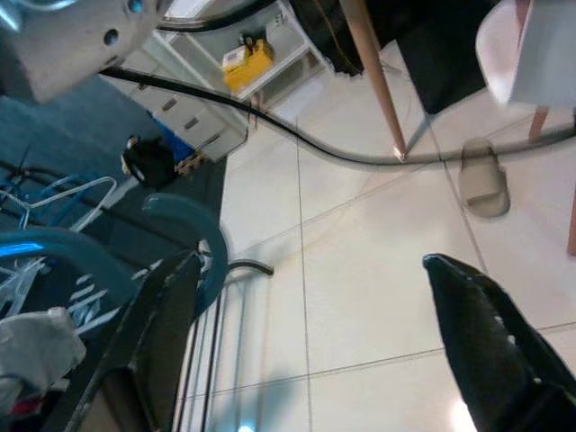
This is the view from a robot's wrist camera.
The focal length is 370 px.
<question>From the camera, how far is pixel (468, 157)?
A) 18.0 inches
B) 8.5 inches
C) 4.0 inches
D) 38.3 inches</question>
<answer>D</answer>
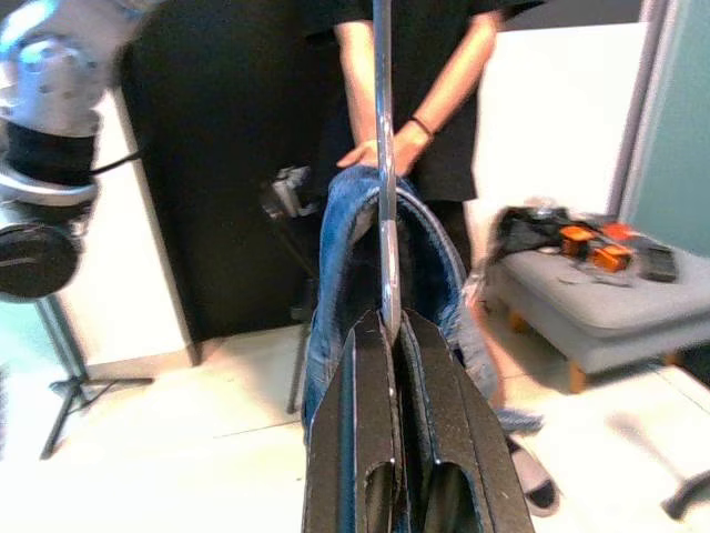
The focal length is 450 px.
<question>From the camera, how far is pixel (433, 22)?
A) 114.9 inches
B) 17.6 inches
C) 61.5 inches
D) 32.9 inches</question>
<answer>D</answer>
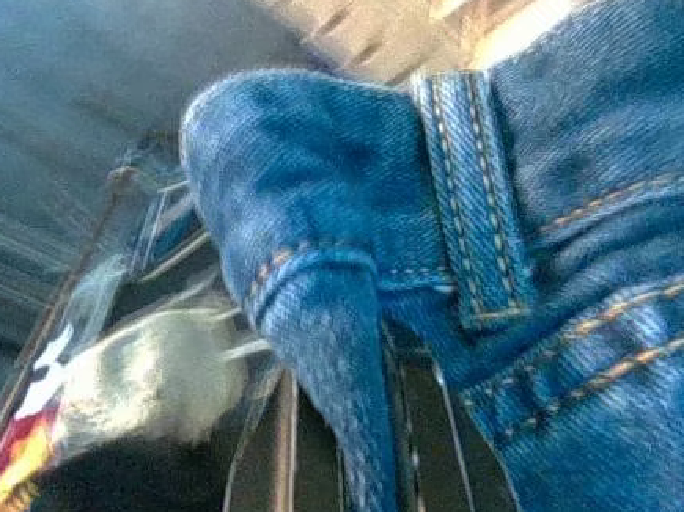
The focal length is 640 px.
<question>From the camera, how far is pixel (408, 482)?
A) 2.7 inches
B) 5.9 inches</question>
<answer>A</answer>
